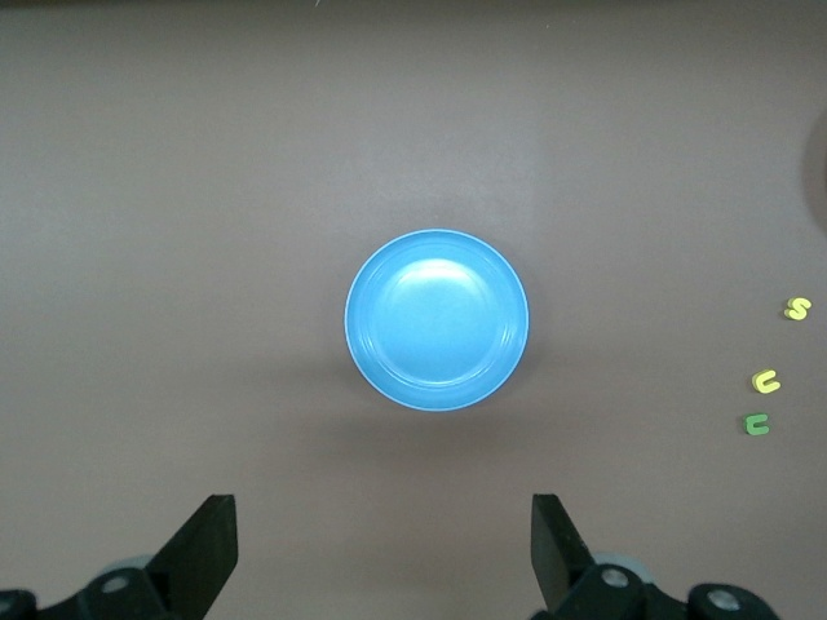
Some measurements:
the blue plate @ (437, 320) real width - 200 mm
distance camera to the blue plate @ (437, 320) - 558 mm
